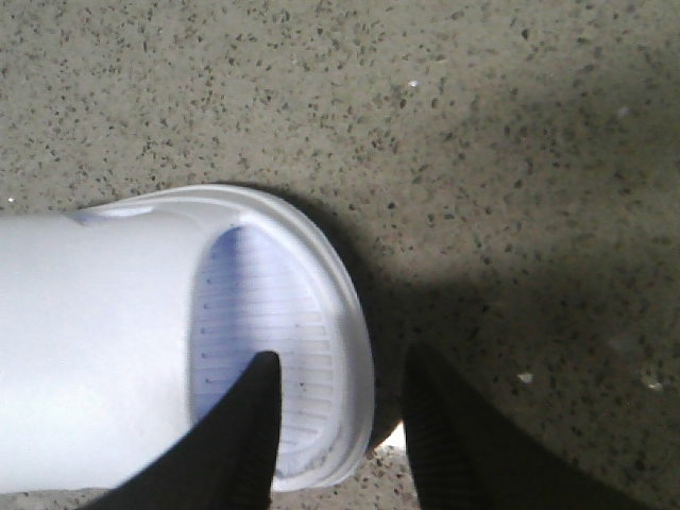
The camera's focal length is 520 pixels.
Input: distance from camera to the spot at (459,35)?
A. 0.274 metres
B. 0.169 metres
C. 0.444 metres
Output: B.
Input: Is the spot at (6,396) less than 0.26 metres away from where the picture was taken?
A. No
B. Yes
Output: B.
